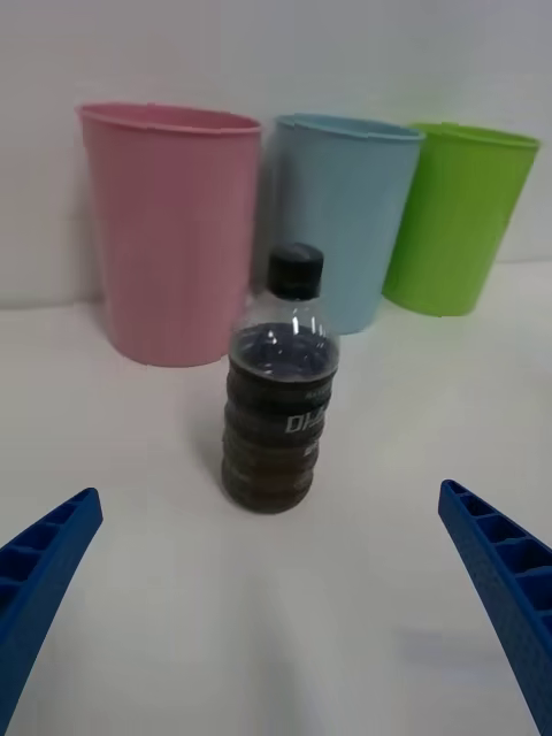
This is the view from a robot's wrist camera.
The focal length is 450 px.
> In terms of distance to the camera, which is greater: the pink bin at (170, 230) or the green bin at (460, 217)? Reply in plain English.
Of the pink bin at (170, 230) and the green bin at (460, 217), the more distant from the viewpoint is the green bin.
> The light blue bin at (338, 217) is less than 20 cm from camera, true? Reply YES or NO.
NO
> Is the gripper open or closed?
The gripper is open.
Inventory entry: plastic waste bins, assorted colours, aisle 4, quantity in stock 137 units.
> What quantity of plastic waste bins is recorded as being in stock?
137 units
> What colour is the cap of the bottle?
The cap of the bottle is black.
> If I'm looking through this camera, how far away is the PET bottle at (278, 398)? Answer in cm. Reply in plain English.
The camera is separated from the PET bottle at (278, 398) by 26.1 cm.
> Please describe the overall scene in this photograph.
A clear bottle partly filled with dark liquid stands on a white surface. Behind it, three bins in pink, light blue and green are arranged in a row before a pale wall. Two blue gripper fingers are visible at the lower left and right edges.
